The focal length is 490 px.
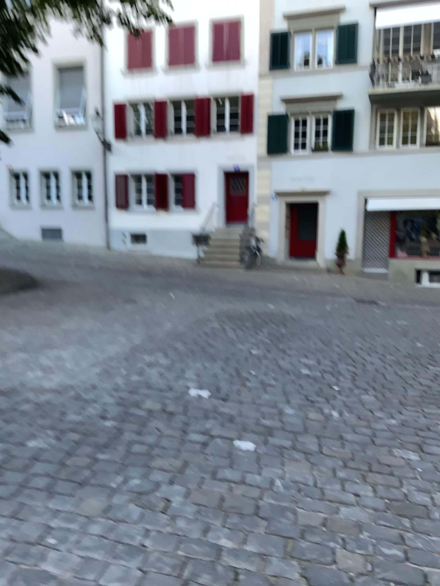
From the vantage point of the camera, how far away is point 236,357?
4.95 m

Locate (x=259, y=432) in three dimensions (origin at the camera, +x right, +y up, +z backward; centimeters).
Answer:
(25, -92, -309)

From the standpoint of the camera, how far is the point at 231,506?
2.25 metres

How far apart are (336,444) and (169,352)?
2.28 meters

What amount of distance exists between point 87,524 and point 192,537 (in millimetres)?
443

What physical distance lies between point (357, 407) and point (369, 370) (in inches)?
43.5

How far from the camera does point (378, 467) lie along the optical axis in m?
2.74

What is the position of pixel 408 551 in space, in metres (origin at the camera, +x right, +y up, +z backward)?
(0.77, -1.08, -2.01)

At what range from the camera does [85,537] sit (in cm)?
196

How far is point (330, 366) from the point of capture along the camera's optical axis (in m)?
4.78

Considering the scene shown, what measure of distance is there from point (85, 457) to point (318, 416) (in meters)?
1.62

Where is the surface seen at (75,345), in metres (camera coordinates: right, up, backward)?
(-1.43, -0.59, -4.89)

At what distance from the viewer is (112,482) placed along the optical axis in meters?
2.38

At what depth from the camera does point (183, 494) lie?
232 centimetres

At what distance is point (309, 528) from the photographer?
2129 millimetres

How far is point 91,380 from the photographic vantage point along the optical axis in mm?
3895

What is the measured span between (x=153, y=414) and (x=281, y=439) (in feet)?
2.86
